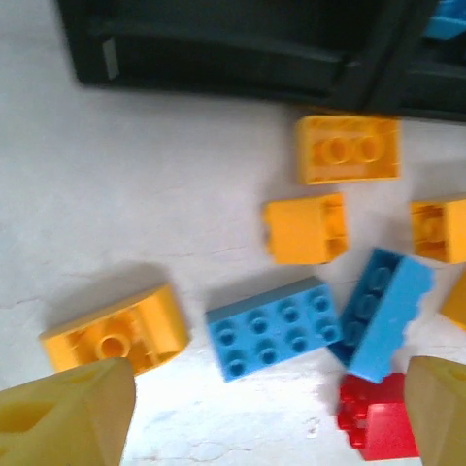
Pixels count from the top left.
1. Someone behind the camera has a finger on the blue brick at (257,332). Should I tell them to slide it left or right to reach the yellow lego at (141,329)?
left
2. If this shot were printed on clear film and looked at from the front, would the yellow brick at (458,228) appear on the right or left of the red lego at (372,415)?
right
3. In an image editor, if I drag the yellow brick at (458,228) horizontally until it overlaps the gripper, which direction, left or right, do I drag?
left
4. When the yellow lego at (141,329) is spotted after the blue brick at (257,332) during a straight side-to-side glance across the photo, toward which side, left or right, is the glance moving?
left
